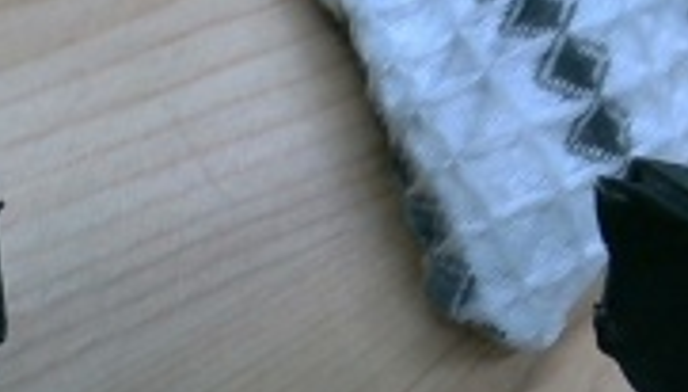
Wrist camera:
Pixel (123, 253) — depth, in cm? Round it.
13 cm

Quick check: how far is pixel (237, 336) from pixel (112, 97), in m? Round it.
0.05 m

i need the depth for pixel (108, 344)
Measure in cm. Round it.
12 cm

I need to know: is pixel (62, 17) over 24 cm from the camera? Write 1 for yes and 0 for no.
0

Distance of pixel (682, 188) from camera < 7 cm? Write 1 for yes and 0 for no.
0

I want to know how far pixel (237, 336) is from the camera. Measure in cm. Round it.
13 cm

